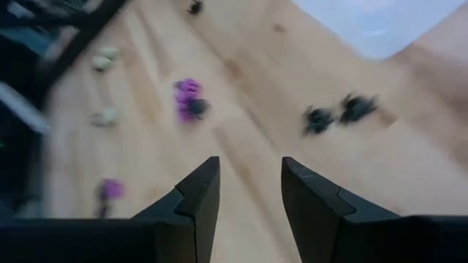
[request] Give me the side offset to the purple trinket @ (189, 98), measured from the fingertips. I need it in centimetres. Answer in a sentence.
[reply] Measured left/right from the fingertips, the purple trinket @ (189, 98) sits 6.1cm to the left.
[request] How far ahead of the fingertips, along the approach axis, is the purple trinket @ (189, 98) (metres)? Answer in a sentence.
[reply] The gripper's remaining advance to be level with the purple trinket @ (189, 98) is 0.180m.
